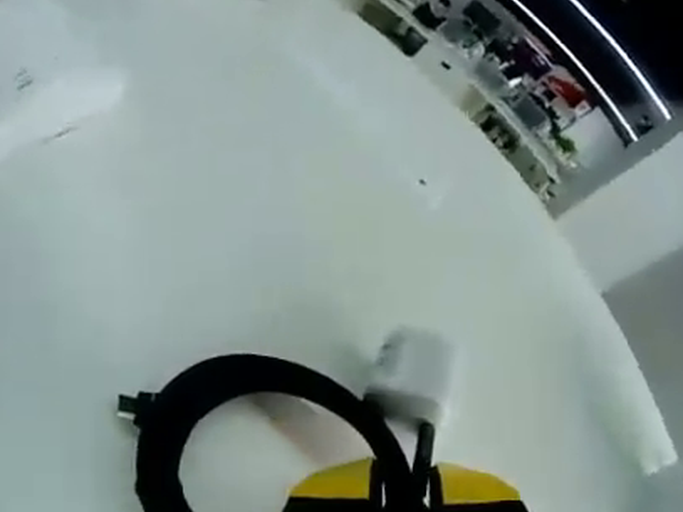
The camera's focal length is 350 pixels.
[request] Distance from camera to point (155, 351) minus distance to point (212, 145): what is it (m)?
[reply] approx. -0.086 m
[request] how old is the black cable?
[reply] Can't tell from a photo.
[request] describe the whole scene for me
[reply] A wrist or gripper camera looks down at a big white tabletop, with yellow and black gripper tips at the bottom edge. A coiled black cable and a blurry white block sit near the tips. Past the table edge at the upper right there's a cluttered room with bright strip lights on a dark ceiling.
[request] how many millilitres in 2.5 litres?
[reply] 2500 mL
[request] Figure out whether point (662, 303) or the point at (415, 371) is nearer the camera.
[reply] the point at (415, 371)
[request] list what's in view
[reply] A white table, a coiled black cable, a blurry white block, yellow and black gripper tips, and a cluttered background with strip lights.
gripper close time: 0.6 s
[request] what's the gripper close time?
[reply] 0.6 s
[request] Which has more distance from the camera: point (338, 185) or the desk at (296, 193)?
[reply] point (338, 185)
